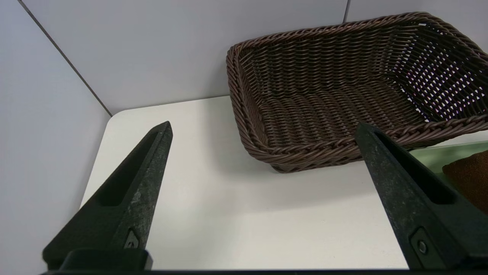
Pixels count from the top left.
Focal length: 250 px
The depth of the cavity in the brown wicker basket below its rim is 9.4 cm.
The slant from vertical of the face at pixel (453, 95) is 12°.
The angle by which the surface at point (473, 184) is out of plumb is 10°.
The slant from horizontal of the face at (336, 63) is 83°.
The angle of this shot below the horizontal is 53°.
